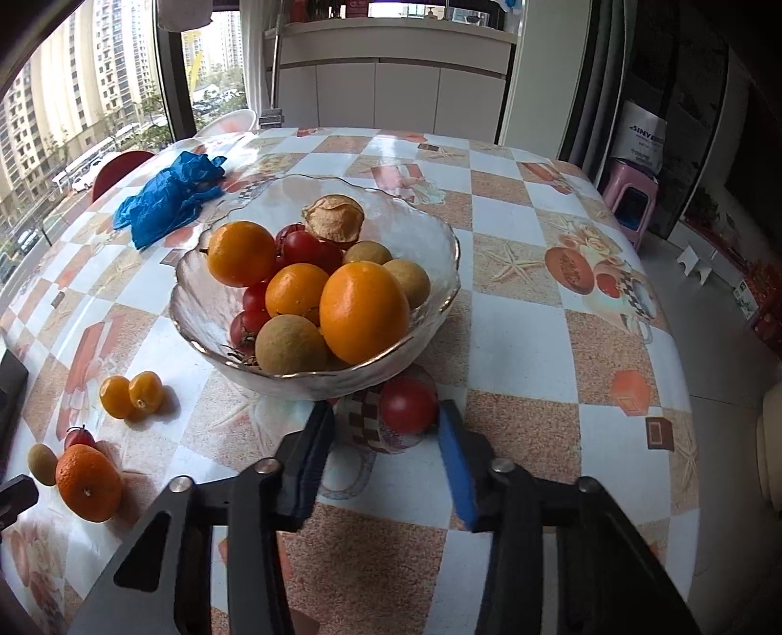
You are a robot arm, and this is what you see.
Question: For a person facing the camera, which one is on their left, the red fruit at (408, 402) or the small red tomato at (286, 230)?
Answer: The red fruit.

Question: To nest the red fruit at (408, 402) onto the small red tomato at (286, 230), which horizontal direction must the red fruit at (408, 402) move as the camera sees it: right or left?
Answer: Left.

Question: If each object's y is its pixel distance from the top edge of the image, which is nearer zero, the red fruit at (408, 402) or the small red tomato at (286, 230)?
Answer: The small red tomato.

